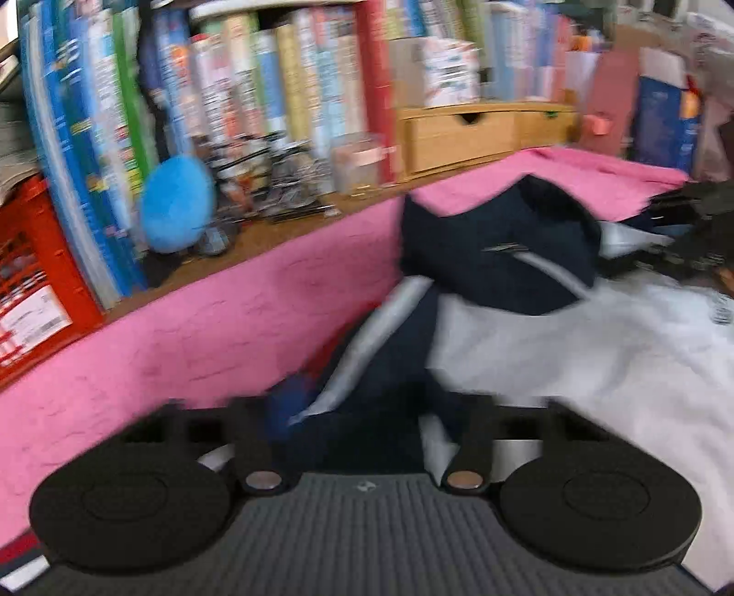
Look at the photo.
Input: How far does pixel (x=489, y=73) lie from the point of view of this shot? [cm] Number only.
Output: 44.3
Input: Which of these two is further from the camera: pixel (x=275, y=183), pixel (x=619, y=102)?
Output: pixel (x=619, y=102)
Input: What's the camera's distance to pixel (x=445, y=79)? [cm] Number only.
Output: 35.6
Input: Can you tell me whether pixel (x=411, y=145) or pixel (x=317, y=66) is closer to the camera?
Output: pixel (x=317, y=66)
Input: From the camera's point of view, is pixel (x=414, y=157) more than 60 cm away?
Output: no
